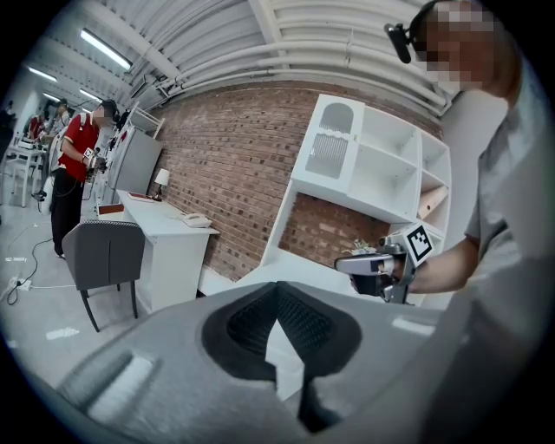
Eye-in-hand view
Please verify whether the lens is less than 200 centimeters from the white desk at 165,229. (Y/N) Y
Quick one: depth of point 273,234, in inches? I'd estimate 27.4 inches.
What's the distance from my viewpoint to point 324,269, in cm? Depth: 82.6 centimeters.
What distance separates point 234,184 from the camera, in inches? Estimated at 45.0 inches.
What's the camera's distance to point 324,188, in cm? About 65.0 centimeters from the camera.
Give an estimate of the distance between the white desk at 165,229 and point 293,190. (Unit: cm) Approximately 87.1 centimeters.
